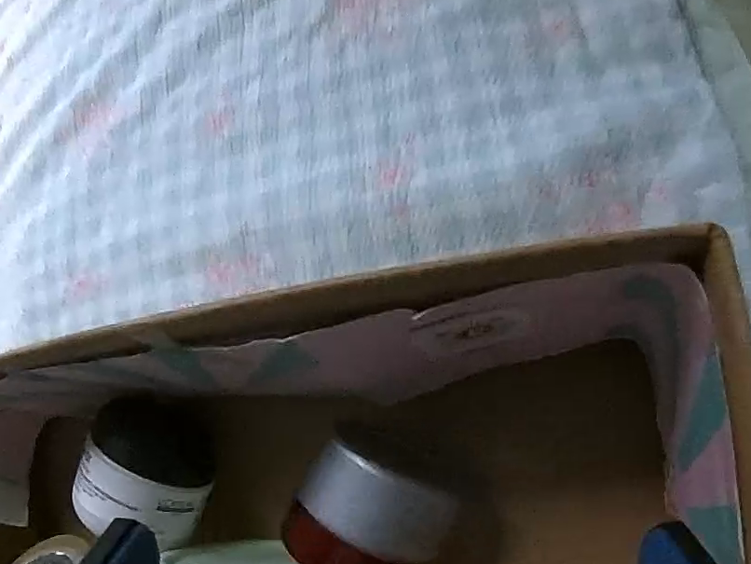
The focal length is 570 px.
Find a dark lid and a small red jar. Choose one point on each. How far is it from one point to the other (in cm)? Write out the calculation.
Dark lid: pixel (152, 440), depth ~ 19.7 cm
Small red jar: pixel (370, 515), depth ~ 16.7 cm
Gap across the image ~ 8.4 cm
Depth gap = 19.7 - 16.7 = 3.0 cm
Distance = sqrt(gap across the image**2 + depth gap**2) = sqrt(8.4**2 + 3.0**2) = 8.9 cm
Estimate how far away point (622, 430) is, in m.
0.19
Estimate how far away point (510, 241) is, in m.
0.21
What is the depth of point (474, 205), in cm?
21.2
